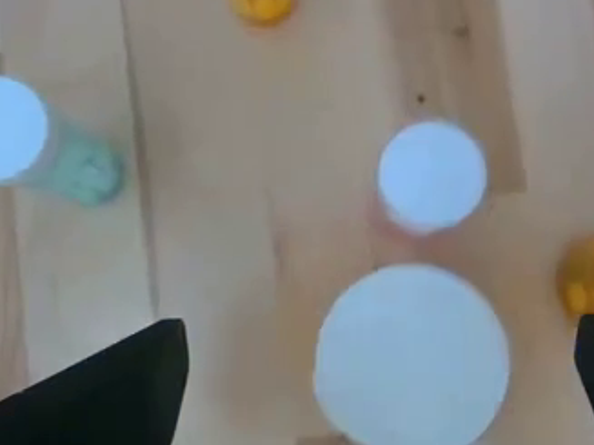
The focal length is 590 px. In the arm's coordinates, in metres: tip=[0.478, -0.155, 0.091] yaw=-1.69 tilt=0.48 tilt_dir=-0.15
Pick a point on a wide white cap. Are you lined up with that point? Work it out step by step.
Wide white cap: pixel (415, 360)
Going straight down, the gripper lands at: (368, 338)
Offset right in the image ≈ 0.011 m
Offset up in the image ≈ -0.005 m
Image right, in the arm's axes = (cos(yaw), sin(yaw)) = (cos(-1.69), sin(-1.69)) = (-0.119, -0.993)
Image up, in the arm's axes = (-sin(yaw), cos(yaw)) = (0.993, -0.119)
Move = offset right × image right + offset up × image up = 0.011 × (-0.119, -0.993) + (-0.005) × (0.993, -0.119) = (-0.006, -0.010) m
Goal = tip + move = (0.478, -0.155) + (-0.006, -0.010) = (0.472, -0.165) m
Distance to move = √((-0.006)² + (-0.010)²) = 0.012 m
Lined up (within 0.02 m)? 0.012 < 0.02, so yes
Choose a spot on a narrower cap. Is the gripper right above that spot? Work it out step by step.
Narrower cap: pixel (431, 175)
Going straight down, the gripper lands at: (368, 338)
Offset right in the image ≈ 0.015 m
Offset up in the image ≈ 0.039 m
Image right, in the arm's axes = (cos(yaw), sin(yaw)) = (cos(-1.69), sin(-1.69)) = (-0.119, -0.993)
Image up, in the arm's axes = (-sin(yaw), cos(yaw)) = (0.993, -0.119)
Move = offset right × image right + offset up × image up = 0.015 × (-0.119, -0.993) + 0.039 × (0.993, -0.119) = (0.037, -0.020) m
Goal = tip + move = (0.478, -0.155) + (0.037, -0.020) = (0.515, -0.175) m
Distance to move = √(0.037² + (-0.020)²) = 0.042 m
Lined up (within 0.02 m)? 0.042 ≥ 0.02, so no
